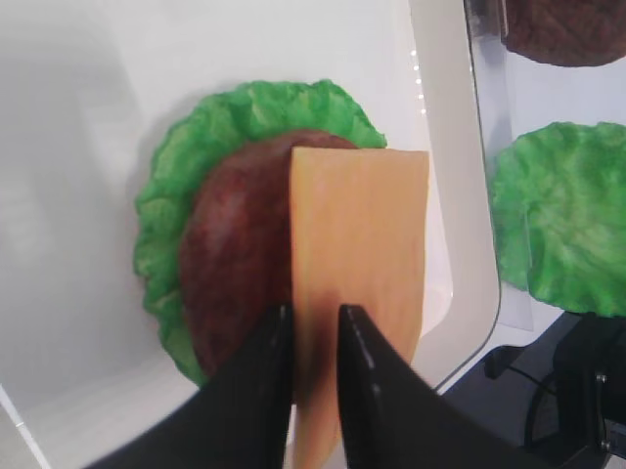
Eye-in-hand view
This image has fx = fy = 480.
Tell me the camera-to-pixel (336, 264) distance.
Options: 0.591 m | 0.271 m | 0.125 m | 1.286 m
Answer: 0.125 m
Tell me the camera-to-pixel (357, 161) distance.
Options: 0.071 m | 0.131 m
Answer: 0.131 m
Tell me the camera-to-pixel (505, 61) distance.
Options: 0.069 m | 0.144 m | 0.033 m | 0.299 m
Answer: 0.299 m
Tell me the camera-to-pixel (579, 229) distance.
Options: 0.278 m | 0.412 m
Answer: 0.278 m
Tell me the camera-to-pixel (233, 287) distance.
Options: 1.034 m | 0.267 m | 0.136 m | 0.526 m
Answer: 0.136 m
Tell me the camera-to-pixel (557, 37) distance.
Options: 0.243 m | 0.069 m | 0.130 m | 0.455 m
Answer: 0.243 m
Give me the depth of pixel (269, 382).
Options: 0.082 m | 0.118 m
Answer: 0.082 m
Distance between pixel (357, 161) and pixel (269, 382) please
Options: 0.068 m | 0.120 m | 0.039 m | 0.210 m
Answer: 0.068 m
